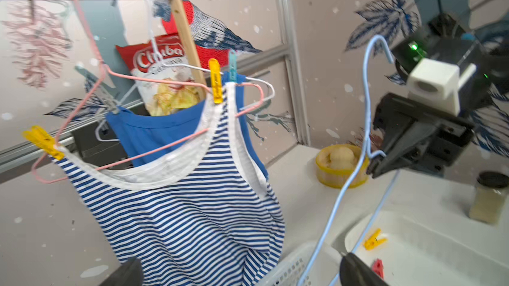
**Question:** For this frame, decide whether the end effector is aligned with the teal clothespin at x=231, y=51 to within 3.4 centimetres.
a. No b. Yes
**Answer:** a

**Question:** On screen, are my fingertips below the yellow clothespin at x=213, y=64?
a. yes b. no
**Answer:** a

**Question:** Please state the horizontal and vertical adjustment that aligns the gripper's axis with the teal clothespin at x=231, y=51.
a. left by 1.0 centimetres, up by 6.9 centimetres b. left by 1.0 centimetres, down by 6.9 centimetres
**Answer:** a

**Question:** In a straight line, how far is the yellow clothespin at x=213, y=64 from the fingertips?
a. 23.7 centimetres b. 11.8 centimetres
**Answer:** a

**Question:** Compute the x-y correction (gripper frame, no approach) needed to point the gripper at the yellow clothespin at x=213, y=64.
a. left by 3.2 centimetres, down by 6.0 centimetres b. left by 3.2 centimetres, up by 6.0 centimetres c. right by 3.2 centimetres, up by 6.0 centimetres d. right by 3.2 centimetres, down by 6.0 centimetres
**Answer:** b

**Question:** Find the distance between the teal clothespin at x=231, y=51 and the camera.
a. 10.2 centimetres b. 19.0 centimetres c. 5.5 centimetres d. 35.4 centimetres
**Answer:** d

